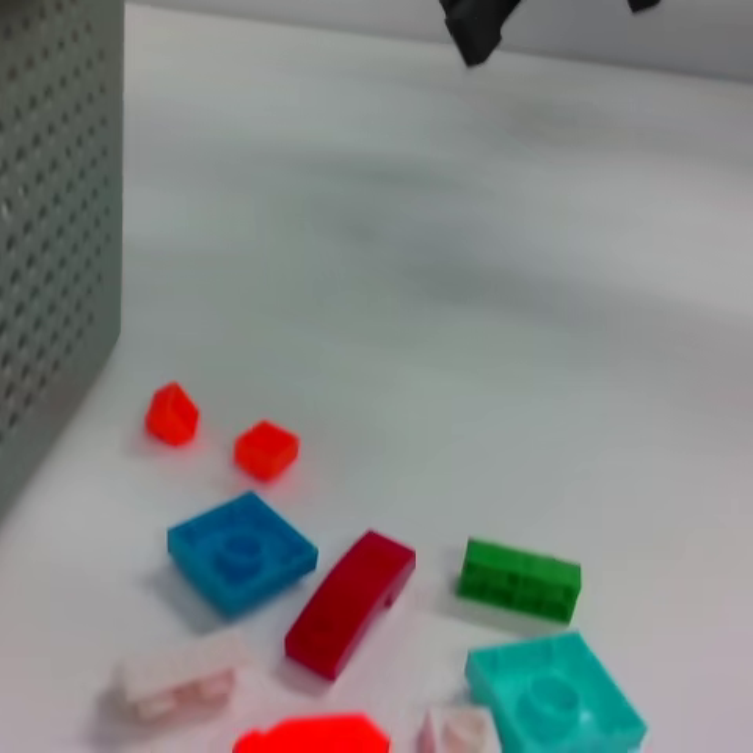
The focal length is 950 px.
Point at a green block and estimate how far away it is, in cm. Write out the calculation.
Position in the image: (499, 576)
Opposite edges: (513, 610), (527, 552)
Size in the image = √((527 - 513)² + (610 - 552)²) = 60 px
Physical size ≈ 1.7 cm
Distance from the camera = focal length × physical size / size in the image = 950 × 1.7 / 60 = 26.9 cm
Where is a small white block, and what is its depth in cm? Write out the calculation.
Position in the image: (451, 728)
Opposite edges: (422, 729), (494, 729)
Size in the image = 494 - 422 = 72 px
Physical size ≈ 1.7 cm
Distance from the camera = focal length × physical size / size in the image = 950 × 1.7 / 72 = 22.4 cm
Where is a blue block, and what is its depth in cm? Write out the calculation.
Position in the image: (239, 552)
Opposite edges: (190, 581), (285, 523)
Size in the image = √((285 - 190)² + (581 - 523)²) = 111 px
Physical size ≈ 3.3 cm
Distance from the camera = focal length × physical size / size in the image = 950 × 3.3 / 111 = 28.2 cm
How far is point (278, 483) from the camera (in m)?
0.314
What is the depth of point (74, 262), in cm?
29.7
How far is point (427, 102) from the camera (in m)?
0.658
